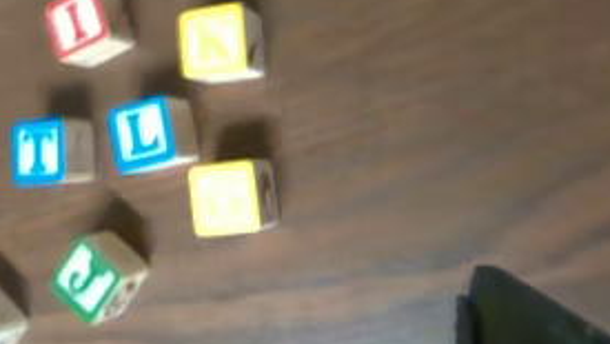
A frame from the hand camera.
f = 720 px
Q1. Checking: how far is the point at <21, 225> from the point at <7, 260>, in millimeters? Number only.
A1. 21

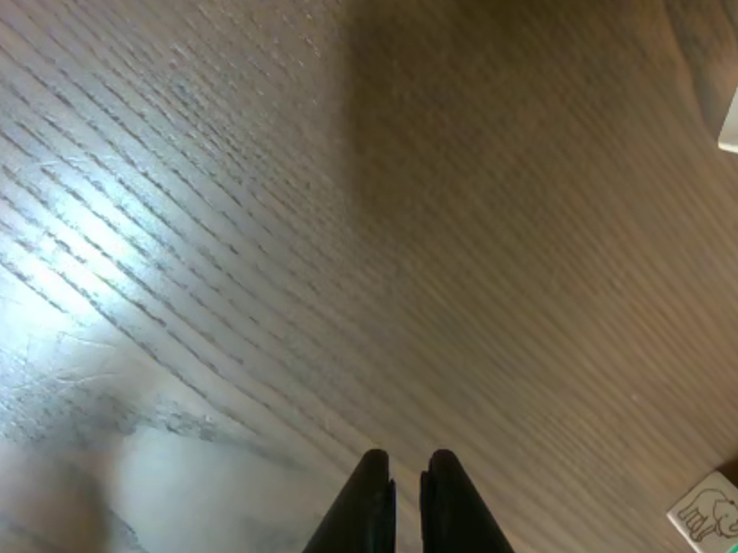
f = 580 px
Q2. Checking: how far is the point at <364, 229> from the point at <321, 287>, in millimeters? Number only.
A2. 23

